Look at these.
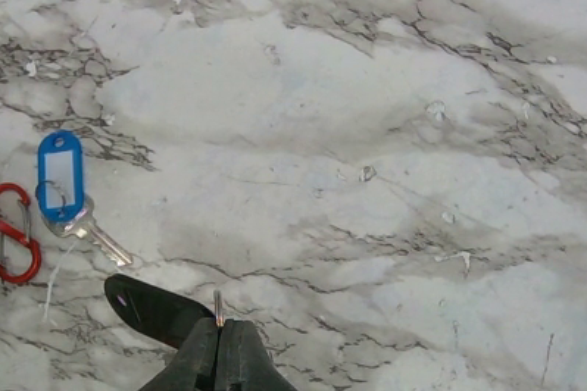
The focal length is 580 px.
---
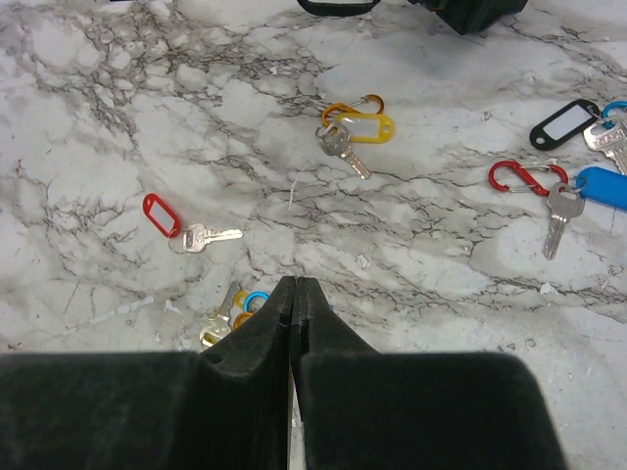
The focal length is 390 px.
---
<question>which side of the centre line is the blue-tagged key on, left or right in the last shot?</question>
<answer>right</answer>
